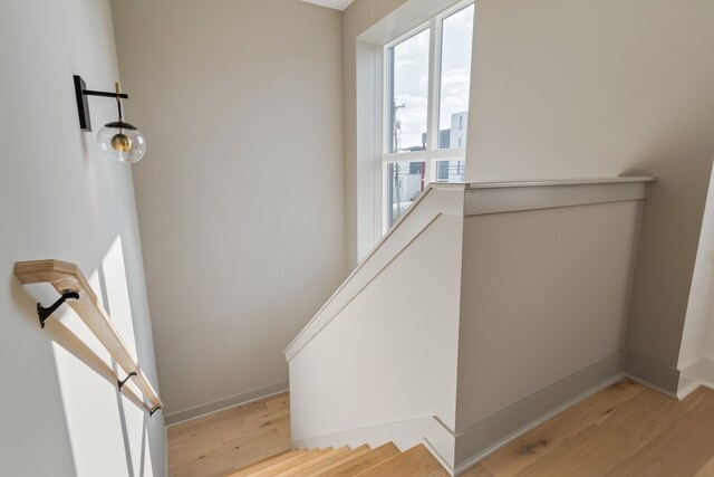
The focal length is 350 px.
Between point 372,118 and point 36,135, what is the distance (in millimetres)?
2823

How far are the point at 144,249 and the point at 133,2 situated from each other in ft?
5.61

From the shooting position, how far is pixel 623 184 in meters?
1.36

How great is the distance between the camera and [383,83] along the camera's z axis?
328 cm

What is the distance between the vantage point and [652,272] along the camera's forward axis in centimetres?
149

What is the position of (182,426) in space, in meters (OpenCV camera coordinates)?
(-1.47, 1.58, 2.98)

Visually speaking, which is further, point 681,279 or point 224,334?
point 224,334

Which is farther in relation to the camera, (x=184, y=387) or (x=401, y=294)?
(x=184, y=387)

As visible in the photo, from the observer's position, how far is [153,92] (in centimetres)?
254

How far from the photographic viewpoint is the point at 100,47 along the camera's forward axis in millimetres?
1729

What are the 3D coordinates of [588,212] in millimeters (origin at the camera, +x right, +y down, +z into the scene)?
(858, -95, 1310)

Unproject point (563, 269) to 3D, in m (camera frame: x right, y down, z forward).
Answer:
(0.75, 0.11, 1.28)

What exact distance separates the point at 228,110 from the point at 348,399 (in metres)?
2.33

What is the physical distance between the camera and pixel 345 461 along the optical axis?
1312 millimetres

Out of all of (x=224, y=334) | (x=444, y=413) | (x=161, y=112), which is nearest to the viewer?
(x=444, y=413)

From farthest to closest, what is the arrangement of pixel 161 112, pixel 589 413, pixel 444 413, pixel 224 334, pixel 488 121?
pixel 224 334 > pixel 161 112 > pixel 488 121 > pixel 589 413 > pixel 444 413

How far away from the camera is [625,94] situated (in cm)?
145

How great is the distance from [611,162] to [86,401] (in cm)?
201

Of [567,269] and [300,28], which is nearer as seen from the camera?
[567,269]

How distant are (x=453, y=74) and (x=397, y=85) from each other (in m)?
0.72

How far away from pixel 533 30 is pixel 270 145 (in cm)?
208

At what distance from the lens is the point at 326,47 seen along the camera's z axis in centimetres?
317

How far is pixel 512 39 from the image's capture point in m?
1.88
